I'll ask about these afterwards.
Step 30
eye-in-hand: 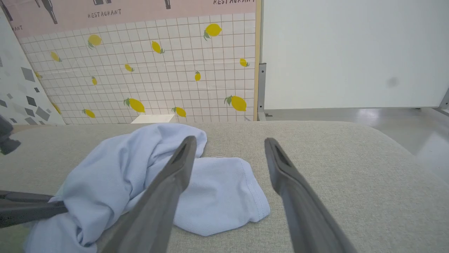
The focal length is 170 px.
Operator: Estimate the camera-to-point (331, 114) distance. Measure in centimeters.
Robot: 113.9 centimetres
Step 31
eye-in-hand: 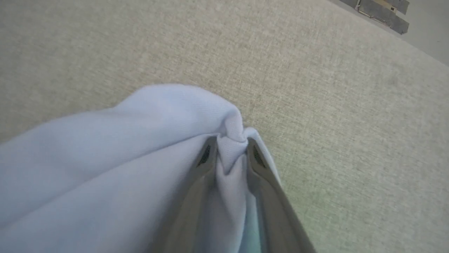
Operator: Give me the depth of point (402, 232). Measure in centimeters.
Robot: 10.7 centimetres
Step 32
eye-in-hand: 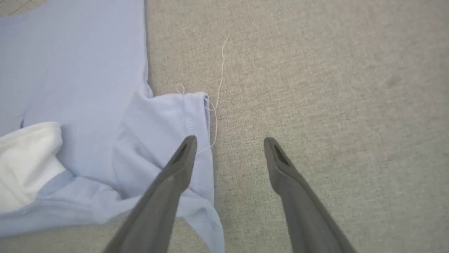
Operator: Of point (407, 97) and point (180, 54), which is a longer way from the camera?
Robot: point (180, 54)
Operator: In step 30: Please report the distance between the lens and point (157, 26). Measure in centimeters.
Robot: 78.7 centimetres
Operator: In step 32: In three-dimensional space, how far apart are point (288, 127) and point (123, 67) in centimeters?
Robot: 18.7 centimetres
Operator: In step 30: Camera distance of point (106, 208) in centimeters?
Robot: 20.0 centimetres
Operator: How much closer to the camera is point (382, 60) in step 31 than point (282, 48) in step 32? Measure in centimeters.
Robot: 4.2 centimetres
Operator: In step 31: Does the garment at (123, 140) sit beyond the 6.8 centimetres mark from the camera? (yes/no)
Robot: yes
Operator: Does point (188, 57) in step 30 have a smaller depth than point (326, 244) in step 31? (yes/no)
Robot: no
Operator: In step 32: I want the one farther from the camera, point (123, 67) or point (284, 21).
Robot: point (123, 67)
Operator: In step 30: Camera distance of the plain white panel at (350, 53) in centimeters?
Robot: 94.0 centimetres
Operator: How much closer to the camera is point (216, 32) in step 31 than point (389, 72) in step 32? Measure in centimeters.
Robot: 2.9 centimetres
